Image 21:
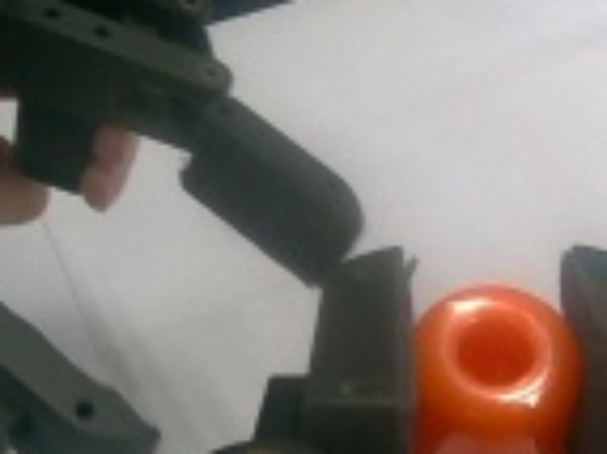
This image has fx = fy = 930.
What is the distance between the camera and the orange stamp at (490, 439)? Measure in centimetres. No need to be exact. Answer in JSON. {"estimate_cm": 8}
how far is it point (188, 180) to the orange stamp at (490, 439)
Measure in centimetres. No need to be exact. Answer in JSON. {"estimate_cm": 13}
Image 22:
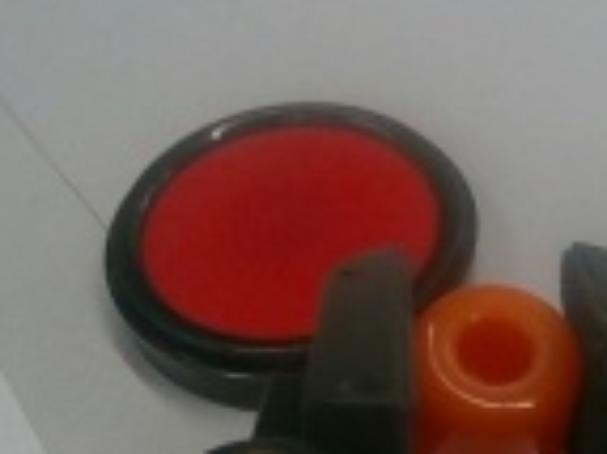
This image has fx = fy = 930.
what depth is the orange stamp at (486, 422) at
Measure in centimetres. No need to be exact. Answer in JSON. {"estimate_cm": 9}
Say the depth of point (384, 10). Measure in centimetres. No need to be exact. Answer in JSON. {"estimate_cm": 24}
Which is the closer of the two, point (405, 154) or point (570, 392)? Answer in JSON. {"estimate": "point (570, 392)"}
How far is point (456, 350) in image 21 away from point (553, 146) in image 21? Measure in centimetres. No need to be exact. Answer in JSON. {"estimate_cm": 29}
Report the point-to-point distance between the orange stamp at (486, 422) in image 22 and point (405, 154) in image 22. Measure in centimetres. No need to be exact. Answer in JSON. {"estimate_cm": 10}
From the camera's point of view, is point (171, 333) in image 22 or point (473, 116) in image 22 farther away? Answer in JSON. {"estimate": "point (473, 116) in image 22"}
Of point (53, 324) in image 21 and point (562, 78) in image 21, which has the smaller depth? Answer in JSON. {"estimate": "point (53, 324) in image 21"}
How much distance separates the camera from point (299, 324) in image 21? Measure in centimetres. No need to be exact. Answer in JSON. {"estimate_cm": 30}
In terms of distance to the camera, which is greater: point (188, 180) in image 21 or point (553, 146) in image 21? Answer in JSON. {"estimate": "point (553, 146) in image 21"}
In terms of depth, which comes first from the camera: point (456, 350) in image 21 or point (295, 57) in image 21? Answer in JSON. {"estimate": "point (456, 350) in image 21"}
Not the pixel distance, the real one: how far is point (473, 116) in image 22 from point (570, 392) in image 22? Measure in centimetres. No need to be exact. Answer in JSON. {"estimate_cm": 13}
